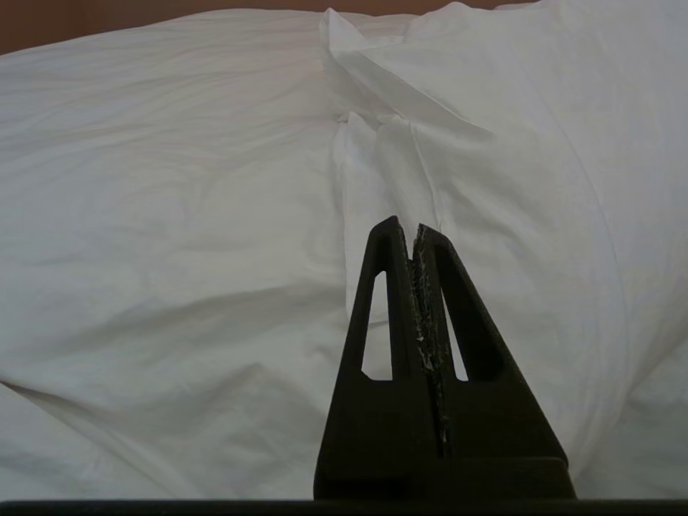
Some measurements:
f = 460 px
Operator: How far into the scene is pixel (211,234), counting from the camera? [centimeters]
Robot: around 38.2 cm
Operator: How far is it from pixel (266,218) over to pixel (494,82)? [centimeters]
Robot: around 20.8 cm
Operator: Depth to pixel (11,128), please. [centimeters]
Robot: around 59.7 cm
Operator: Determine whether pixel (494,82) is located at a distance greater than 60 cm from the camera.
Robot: no
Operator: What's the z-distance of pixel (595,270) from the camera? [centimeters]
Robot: around 28.3 cm
